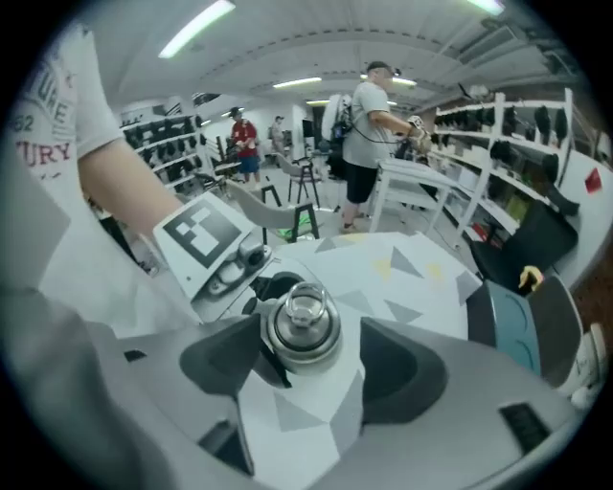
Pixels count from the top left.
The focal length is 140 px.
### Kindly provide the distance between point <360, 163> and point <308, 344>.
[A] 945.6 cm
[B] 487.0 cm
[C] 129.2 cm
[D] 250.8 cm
C

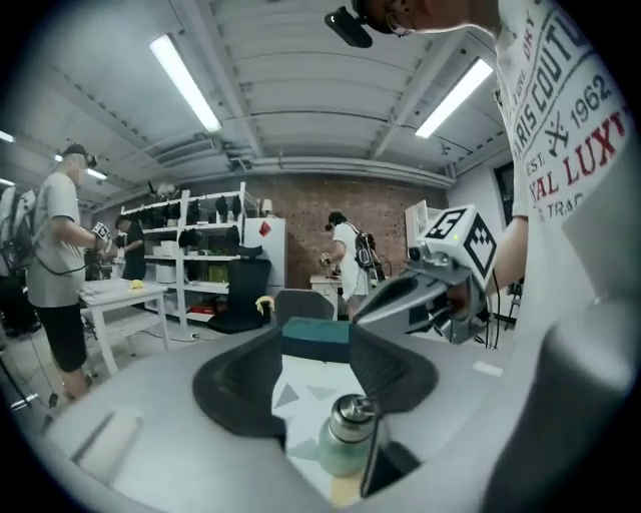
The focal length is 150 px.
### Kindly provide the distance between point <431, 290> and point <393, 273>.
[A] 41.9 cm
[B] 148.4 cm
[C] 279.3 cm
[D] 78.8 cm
C

